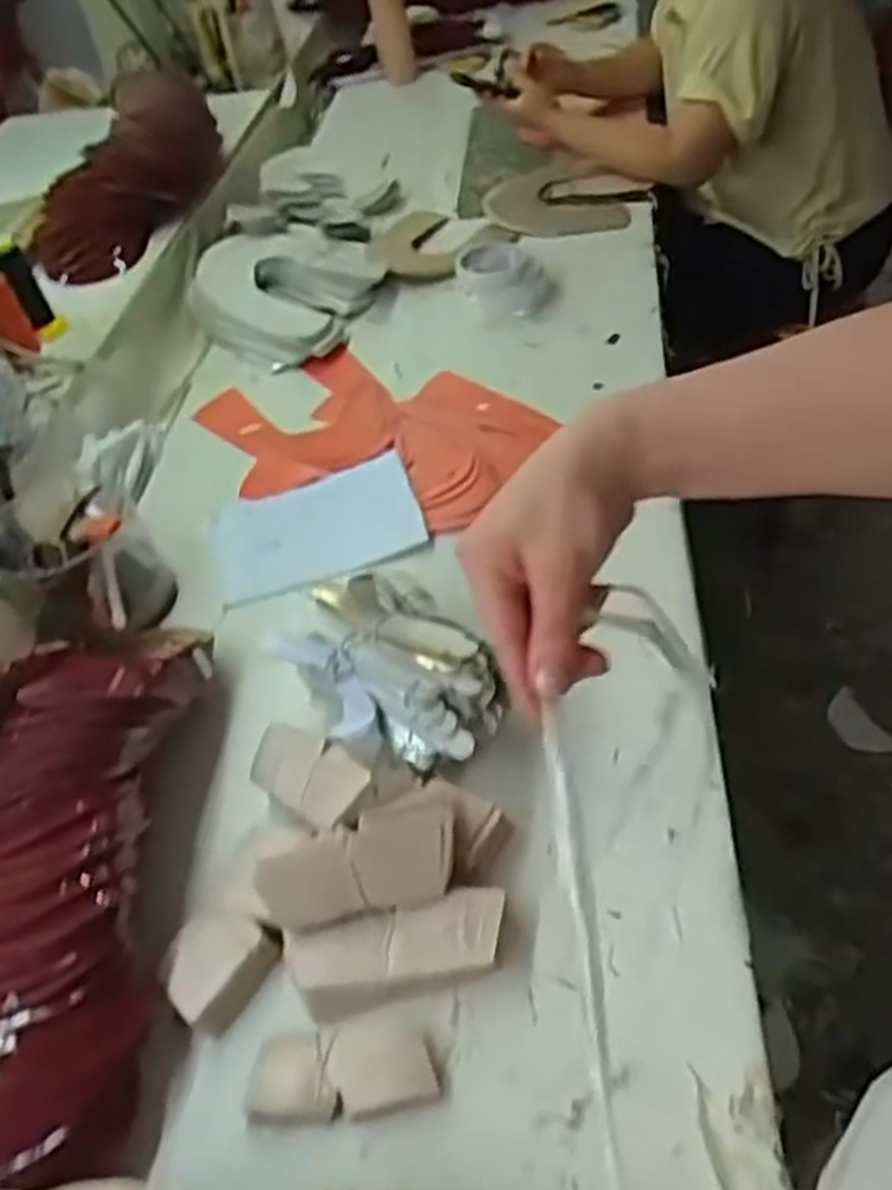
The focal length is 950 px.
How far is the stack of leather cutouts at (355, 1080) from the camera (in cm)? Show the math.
Edge pixels: (247, 1089), (437, 1067)
True span ≈ 12.5 cm
Span in pixels = sqrt((437 - 247)^2 + (1089 - 1067)^2) = 191 px
Distance = focal length * true span / span in pixels = 950 * 12.5 / 191 = 62.2 cm
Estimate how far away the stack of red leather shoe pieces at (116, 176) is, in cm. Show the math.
Edge pixels: (186, 75), (53, 280)
True span ≈ 34.5 cm
Span in pixels = sqrt((186 - 53)^2 + (280 - 75)^2) = 244 px
Distance = focal length * true span / span in pixels = 950 * 34.5 / 244 = 134.3 cm
